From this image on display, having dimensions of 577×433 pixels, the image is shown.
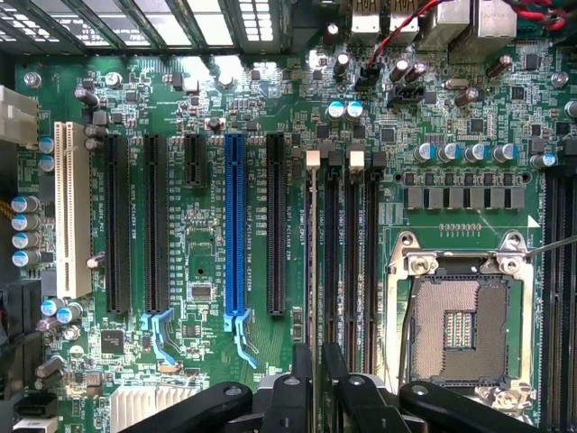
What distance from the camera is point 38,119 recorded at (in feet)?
0.599

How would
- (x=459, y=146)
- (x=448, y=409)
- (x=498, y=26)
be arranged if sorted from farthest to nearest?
(x=459, y=146) → (x=498, y=26) → (x=448, y=409)

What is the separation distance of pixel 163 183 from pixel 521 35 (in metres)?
0.198

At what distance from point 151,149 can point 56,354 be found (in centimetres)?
12.1

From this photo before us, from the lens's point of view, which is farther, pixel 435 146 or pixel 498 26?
pixel 435 146

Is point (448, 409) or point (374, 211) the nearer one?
point (448, 409)

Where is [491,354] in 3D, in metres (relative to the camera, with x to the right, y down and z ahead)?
(0.107, 0.071, 0.184)

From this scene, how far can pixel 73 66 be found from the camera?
18.2cm

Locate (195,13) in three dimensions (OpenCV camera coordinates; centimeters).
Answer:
(-3.9, -8.7, 14.9)

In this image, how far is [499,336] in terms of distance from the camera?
0.184m

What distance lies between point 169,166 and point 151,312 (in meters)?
0.075

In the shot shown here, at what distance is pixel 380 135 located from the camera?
18.3cm

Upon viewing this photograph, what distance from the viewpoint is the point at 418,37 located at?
17.4 centimetres

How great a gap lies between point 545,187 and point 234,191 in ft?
0.527

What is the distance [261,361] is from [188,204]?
0.299ft

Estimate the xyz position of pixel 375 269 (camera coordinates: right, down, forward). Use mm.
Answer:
(45, 25, 182)

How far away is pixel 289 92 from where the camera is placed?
0.601 ft

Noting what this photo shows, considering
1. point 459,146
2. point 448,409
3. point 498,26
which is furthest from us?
point 459,146

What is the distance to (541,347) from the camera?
0.186m

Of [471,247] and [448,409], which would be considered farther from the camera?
[471,247]

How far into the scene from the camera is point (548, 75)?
181mm

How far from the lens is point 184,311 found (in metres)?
0.187

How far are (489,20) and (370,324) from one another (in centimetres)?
15.0
